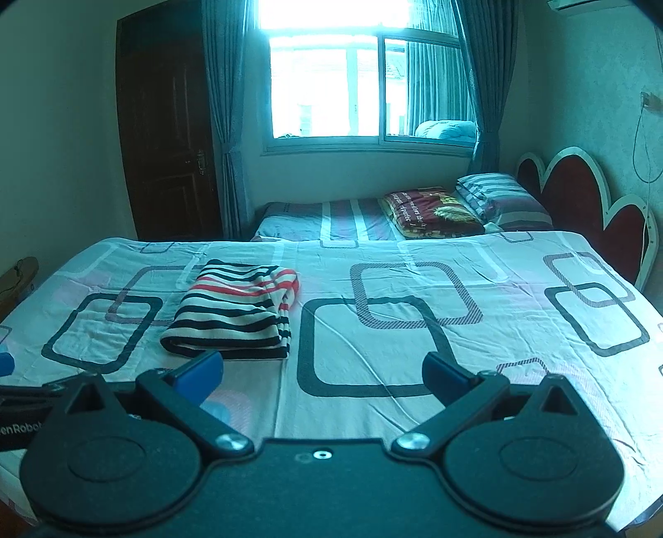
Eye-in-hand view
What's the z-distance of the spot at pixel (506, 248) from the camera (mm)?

793 millimetres.

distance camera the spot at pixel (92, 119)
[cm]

155.8 centimetres.

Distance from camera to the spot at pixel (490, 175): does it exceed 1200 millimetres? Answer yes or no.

Yes.

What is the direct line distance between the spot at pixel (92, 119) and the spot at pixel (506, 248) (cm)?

264.3 centimetres.

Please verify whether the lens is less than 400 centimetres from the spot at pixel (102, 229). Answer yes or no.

Yes.

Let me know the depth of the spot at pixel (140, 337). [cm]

52.0 centimetres.

